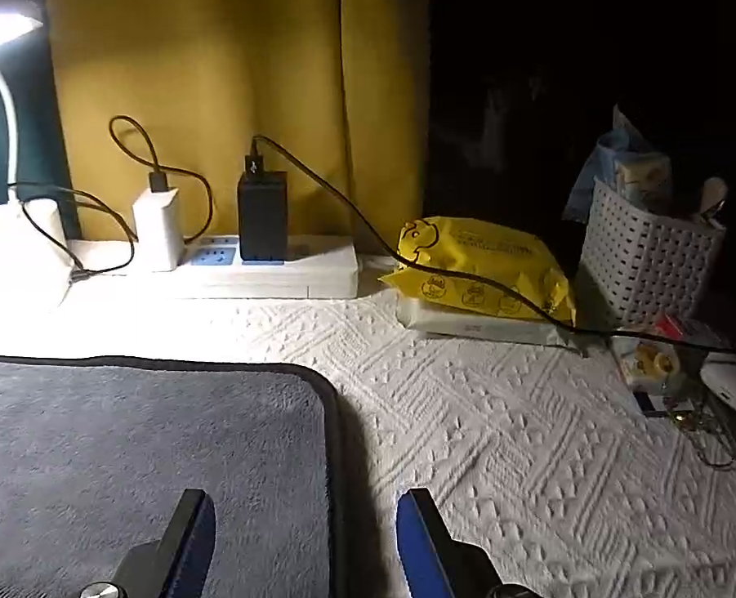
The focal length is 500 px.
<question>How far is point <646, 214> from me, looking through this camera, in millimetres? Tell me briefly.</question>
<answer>In this image, the depth of point <646, 214> is roughly 339 millimetres.</answer>
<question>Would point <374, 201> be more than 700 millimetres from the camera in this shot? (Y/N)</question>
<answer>N</answer>
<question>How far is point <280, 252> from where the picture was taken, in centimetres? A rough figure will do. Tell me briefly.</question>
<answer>In this image, the depth of point <280, 252> is roughly 40 centimetres.</answer>
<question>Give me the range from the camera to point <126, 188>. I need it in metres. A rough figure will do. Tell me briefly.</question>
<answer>The distance between the lens and point <126, 188> is 0.43 metres.</answer>
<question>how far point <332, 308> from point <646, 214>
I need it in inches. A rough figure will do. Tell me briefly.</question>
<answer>The straight-line distance between point <332, 308> and point <646, 214> is 10 inches.</answer>
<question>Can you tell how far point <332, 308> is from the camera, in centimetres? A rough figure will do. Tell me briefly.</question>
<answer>Seen from the camera, point <332, 308> lies at a depth of 39 centimetres.</answer>
